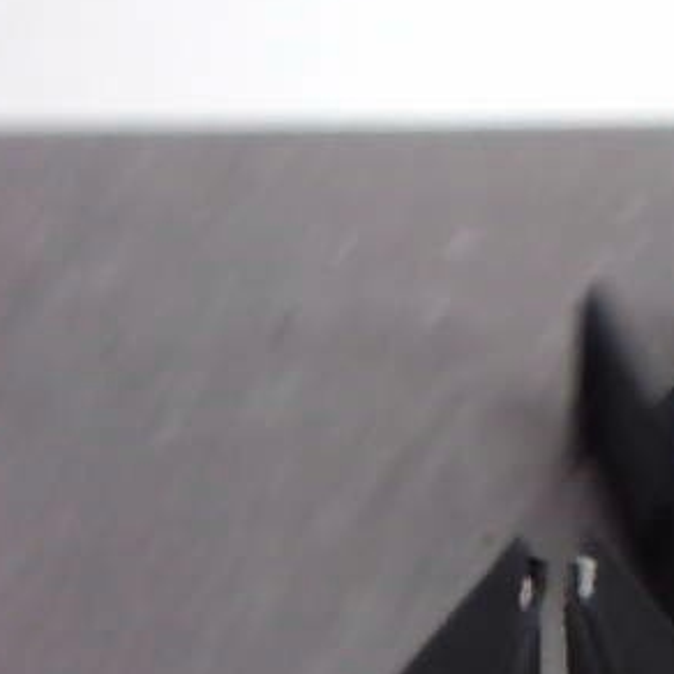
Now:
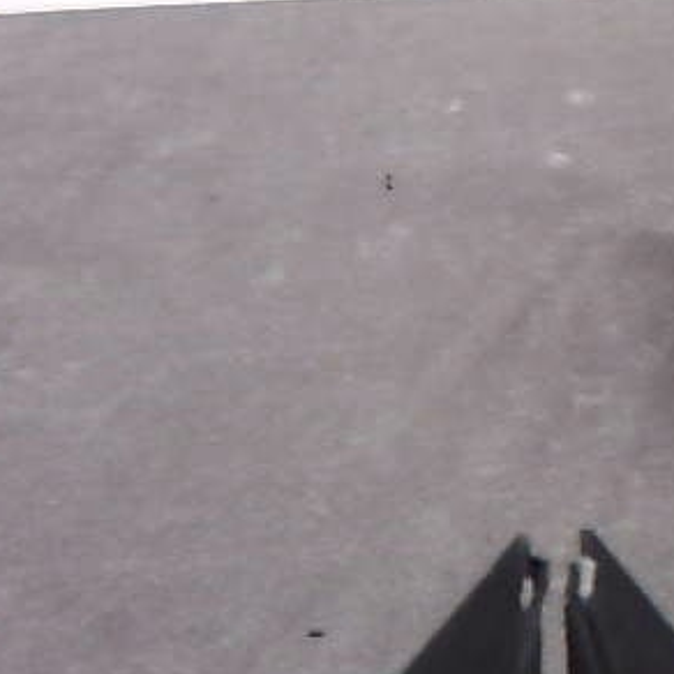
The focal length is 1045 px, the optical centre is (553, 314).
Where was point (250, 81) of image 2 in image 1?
[153, 217]
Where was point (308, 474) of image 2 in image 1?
[204, 625]
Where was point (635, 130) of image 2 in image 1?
[508, 283]
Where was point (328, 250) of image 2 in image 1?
[226, 399]
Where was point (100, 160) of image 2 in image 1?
[7, 297]
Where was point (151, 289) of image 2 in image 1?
[58, 437]
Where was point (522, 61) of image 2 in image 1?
[410, 206]
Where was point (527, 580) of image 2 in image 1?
on the gripper
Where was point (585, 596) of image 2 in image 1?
on the gripper
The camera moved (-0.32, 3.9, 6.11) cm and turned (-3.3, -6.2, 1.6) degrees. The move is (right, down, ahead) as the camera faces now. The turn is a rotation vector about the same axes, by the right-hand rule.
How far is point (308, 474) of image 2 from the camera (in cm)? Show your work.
Match in image 1: (204, 625)
Lens distortion: small
With the camera's turn undone = (204, 625) rotated by (3.3, 6.2, -1.6) degrees = (338, 560)
Shift in y = 560 − 474 = 86 px
Pixels from centre = 560 − 314 = 246 px
Depth = (focal length × move down − pixels from centre × move ahead) ÷ shift = (1045 × 3.9 − 246 × 6.11) ÷ 86 = (4075.5 − 1503.06) ÷ 86 = 2572.44 ÷ 86 = 29.9 cm
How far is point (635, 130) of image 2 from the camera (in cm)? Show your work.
Match in image 1: (508, 283)
Lens distortion: small
With the camera's turn undone = (508, 283) rotated by (3.3, 6.2, -1.6) degrees = (620, 222)
Shift in y = 222 − 130 = 92 px
Pixels from centre = 222 − 314 = -92 px
Depth = (focal length × move down − pixels from centre × move ahead) ÷ shift = (1045 × 3.9 − (-92) × 6.11) ÷ 92 = (4075.5 − (-562.12)) ÷ 92 = 4637.62 ÷ 92 = 50.4 cm
